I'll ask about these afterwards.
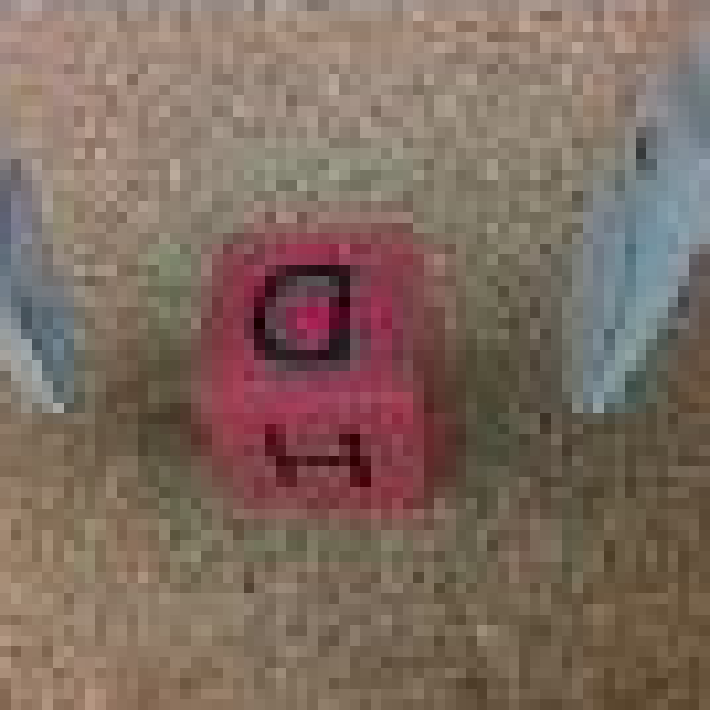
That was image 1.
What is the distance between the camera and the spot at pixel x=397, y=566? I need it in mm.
The spot at pixel x=397, y=566 sits about 187 millimetres away.
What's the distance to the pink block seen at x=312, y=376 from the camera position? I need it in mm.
It's about 167 millimetres away.
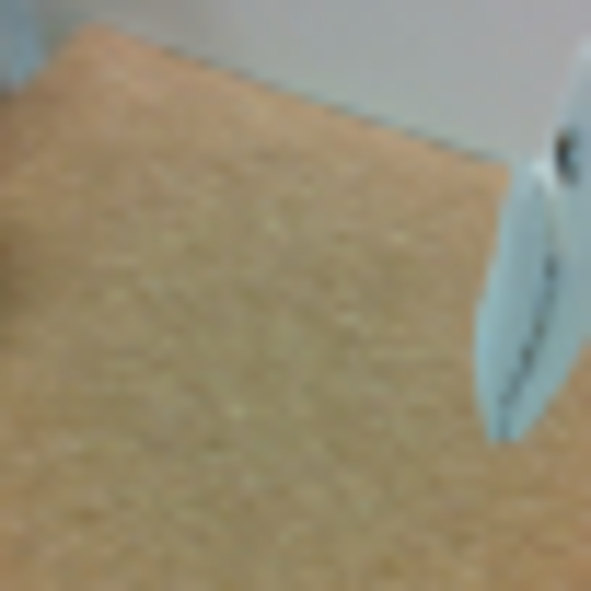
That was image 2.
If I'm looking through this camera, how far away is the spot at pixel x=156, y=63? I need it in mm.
That's 561 millimetres.
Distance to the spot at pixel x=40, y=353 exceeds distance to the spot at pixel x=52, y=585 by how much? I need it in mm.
Depth difference is 62 millimetres.
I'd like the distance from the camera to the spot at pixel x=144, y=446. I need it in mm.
431 millimetres, roughly.
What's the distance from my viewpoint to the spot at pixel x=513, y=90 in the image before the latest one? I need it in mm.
I'd say 244 millimetres.
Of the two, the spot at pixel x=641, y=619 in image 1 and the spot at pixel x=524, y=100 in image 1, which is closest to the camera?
Should be the spot at pixel x=641, y=619 in image 1.
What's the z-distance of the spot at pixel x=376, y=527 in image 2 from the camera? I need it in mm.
It's about 406 millimetres away.
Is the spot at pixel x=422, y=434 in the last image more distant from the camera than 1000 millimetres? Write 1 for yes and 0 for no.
0
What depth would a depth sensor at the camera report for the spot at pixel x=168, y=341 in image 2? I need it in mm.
458 millimetres.
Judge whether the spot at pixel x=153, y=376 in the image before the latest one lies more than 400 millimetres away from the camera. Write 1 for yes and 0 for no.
0
